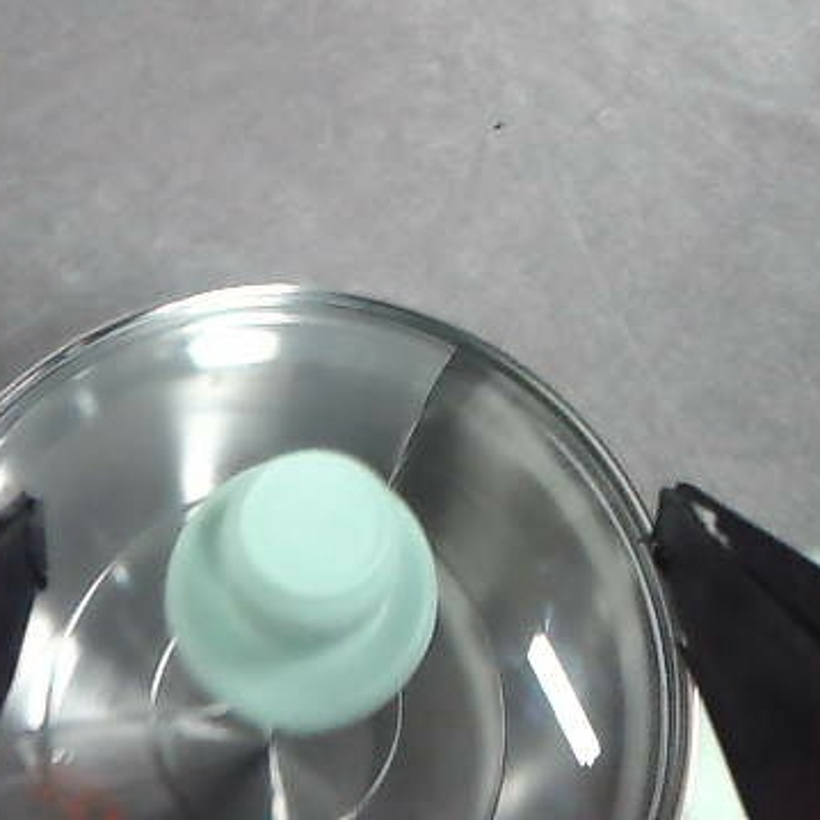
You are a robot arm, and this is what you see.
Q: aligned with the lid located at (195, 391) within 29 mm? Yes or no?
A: no
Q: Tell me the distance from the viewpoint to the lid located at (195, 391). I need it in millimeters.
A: approx. 242 mm
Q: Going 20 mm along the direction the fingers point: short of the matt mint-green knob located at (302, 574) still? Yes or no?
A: yes
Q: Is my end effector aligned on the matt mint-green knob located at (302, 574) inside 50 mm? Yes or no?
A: yes
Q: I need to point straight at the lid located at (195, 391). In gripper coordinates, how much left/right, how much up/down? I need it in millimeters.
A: 38 mm to the left, 40 mm down
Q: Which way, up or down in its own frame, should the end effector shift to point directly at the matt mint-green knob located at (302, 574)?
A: down
